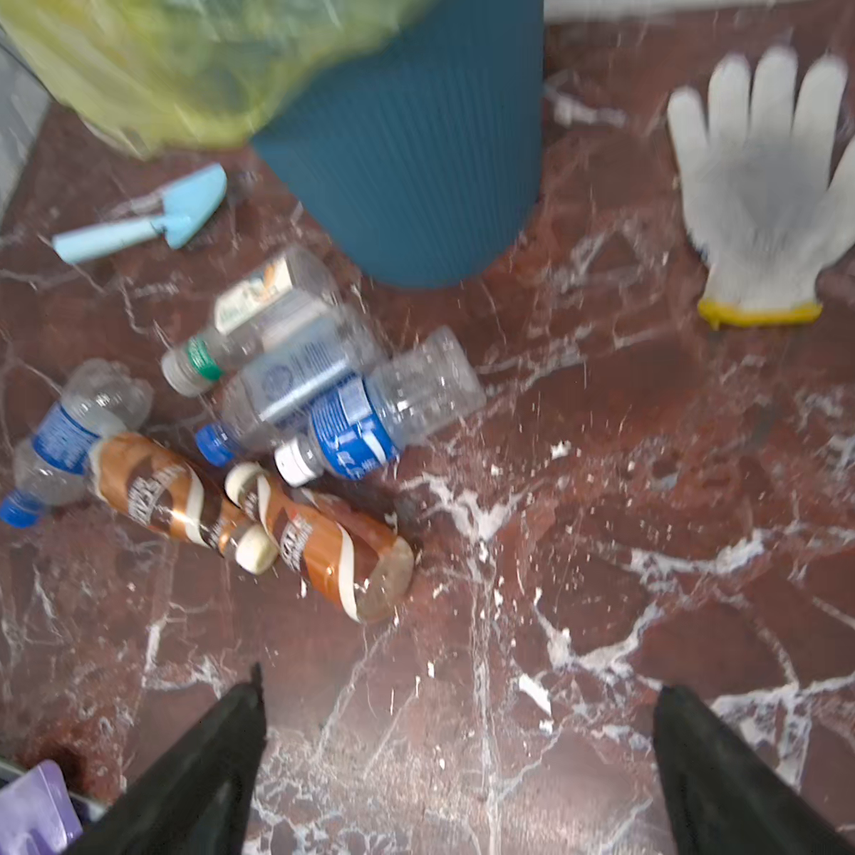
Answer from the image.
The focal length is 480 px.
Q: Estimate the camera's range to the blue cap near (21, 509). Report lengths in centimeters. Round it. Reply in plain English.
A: From the lens, the blue cap near (21, 509) is about 42 centimeters away.
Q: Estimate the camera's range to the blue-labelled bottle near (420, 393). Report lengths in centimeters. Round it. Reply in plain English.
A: From the lens, the blue-labelled bottle near (420, 393) is about 33 centimeters away.
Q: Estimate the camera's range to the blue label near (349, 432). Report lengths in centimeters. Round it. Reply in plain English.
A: From the lens, the blue label near (349, 432) is about 34 centimeters away.
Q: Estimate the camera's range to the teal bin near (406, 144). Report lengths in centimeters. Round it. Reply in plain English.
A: From the lens, the teal bin near (406, 144) is about 27 centimeters away.
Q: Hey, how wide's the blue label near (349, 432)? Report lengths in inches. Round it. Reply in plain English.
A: The true width of the blue label near (349, 432) is 2 inches.
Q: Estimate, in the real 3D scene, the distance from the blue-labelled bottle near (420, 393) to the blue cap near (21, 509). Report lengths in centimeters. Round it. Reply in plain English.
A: The Euclidean distance from the blue-labelled bottle near (420, 393) to the blue cap near (21, 509) measures 38 centimeters.
